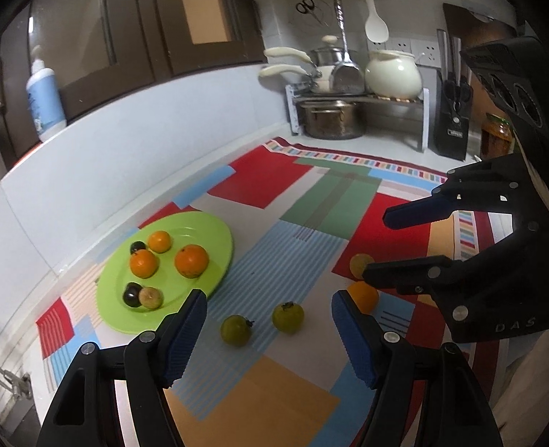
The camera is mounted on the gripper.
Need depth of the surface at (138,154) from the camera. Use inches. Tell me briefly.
Approximately 13.2 inches.

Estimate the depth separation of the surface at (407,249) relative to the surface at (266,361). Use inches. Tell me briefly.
Just about 2.8 inches.

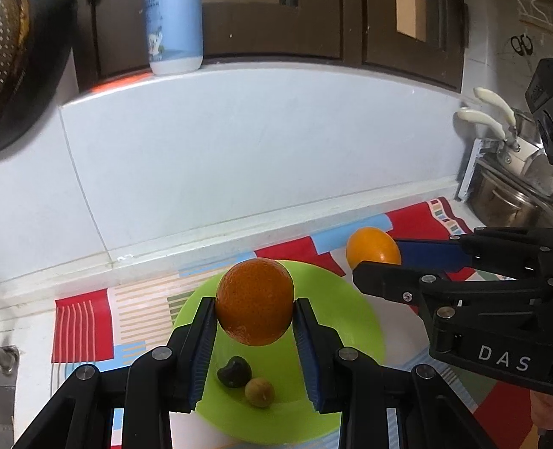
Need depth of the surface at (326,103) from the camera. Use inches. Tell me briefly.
Approximately 11.7 inches.

